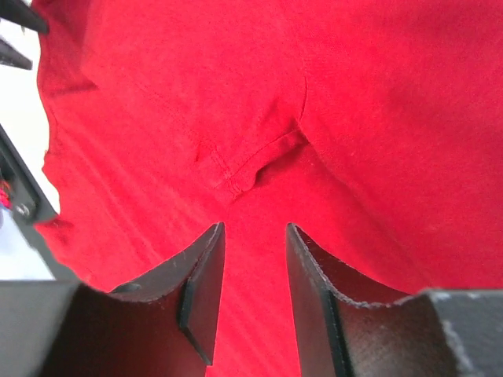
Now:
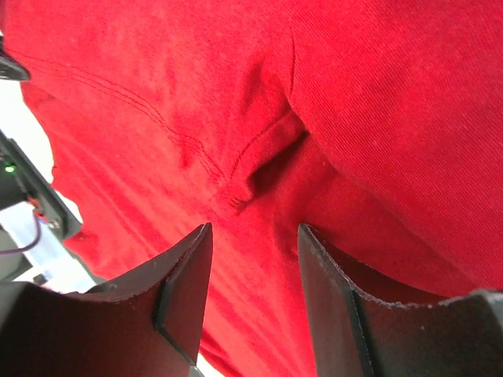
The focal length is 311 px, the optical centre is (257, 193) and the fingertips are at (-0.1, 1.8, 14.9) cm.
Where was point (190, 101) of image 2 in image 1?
[214, 112]
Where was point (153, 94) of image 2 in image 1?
[182, 102]
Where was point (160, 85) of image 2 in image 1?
[190, 96]
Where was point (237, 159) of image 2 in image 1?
[247, 158]
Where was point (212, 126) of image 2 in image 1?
[229, 132]
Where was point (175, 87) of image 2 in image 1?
[203, 100]
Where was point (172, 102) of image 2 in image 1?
[198, 110]
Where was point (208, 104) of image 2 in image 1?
[230, 116]
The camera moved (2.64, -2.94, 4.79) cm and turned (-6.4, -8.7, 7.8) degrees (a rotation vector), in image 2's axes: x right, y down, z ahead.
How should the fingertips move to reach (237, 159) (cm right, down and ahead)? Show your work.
In image 1: (247, 158)
Lens distortion: small
Without the rotation = (247, 158) rotated by (6.4, 8.7, -7.8) degrees = (287, 120)
Parallax in x = 287 − 237 = 50 px
Pixels from centre = 287 − 257 = 30 px
Depth = (focal length × move right − pixels from centre × move ahead) ÷ parallax = (311 × 2.64 − 30 × 4.79) ÷ 50 = (821.04 − 143.7) ÷ 50 = 677.34 ÷ 50 = 13.5 cm
Right of the camera = (x − centre x) × depth ÷ focal length = (237 − 257) × 13.5 ÷ 311 = -0.9 cm
Down from the camera = (y − centre y) × depth ÷ focal length = (159 − 193) × 13.5 ÷ 311 = -1.5 cm
From the fingertips = (right, down, depth) − fingertips = (-0.9, -1.5, 13.5) − (-0.1, 1.8, 14.9) = (-0.8, -3.3, -1.4) cm
If I closed now, would that point be between the fingertips? no
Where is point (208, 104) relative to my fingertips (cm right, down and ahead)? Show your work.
In image 1: (230, 116)
Lens distortion: small
Without the rotation = (230, 116) rotated by (6.4, 8.7, -7.8) degrees = (264, 80)
Parallax in x = 264 − 208 = 56 px
Pixels from centre = 264 − 257 = 7 px
Depth = (focal length × move right − pixels from centre × move ahead) ÷ parallax = (311 × 2.64 − 7 × 4.79) ÷ 56 = (821.04 − 33.53) ÷ 56 = 787.51 ÷ 56 = 14.1 cm
Right of the camera = (x − centre x) × depth ÷ focal length = (208 − 257) × 14.1 ÷ 311 = -2.2 cm
Down from the camera = (y − centre y) × depth ÷ focal length = (104 − 193) × 14.1 ÷ 311 = -4.0 cm
From the fingertips = (right, down, depth) − fingertips = (-2.2, -4.0, 14.1) − (-0.1, 1.8, 14.9) = (-2.1, -5.8, -0.8) cm
If I closed now, would that point be between the fingertips? no
